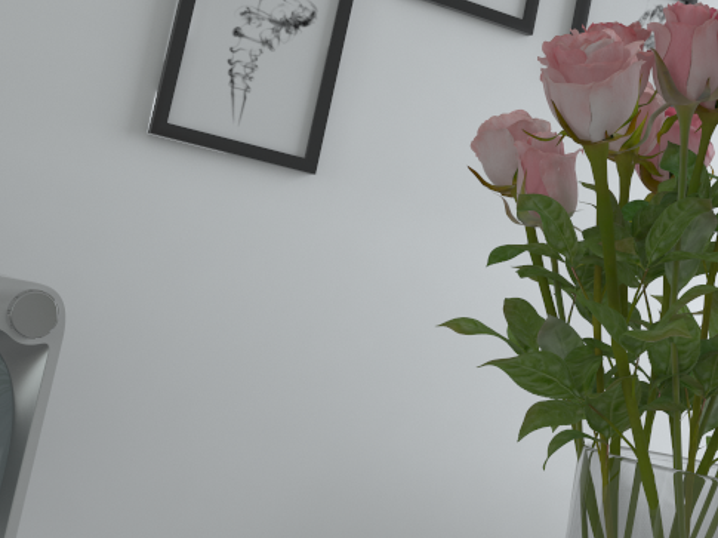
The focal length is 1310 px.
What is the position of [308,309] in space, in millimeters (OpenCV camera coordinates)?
(-67, 54, 1820)

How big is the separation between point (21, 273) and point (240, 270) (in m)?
0.28

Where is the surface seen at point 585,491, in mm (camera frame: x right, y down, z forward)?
(139, 136, 807)

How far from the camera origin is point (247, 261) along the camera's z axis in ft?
5.84

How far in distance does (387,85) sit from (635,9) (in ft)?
1.48

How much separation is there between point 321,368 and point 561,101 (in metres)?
1.21

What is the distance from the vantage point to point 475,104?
1.91 meters

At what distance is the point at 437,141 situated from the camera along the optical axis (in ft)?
6.20

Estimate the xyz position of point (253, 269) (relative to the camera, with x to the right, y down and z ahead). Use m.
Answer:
(-0.14, 0.00, 1.78)

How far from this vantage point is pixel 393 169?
6.11 feet

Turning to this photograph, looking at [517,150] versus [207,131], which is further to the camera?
[207,131]

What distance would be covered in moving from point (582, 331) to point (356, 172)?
1.47 feet

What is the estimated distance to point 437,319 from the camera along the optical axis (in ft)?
6.24

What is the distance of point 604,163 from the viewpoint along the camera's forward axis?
0.68 m

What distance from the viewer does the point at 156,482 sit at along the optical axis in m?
1.74

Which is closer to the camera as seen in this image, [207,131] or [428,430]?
[207,131]

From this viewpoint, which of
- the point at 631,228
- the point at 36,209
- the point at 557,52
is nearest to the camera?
the point at 557,52

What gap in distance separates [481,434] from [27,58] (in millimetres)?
827

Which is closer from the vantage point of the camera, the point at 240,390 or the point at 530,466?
the point at 240,390

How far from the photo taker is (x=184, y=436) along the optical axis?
176 centimetres

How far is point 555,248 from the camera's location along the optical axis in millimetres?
775

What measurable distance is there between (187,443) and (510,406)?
19.2 inches

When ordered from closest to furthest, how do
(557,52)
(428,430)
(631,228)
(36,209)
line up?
(557,52)
(631,228)
(36,209)
(428,430)
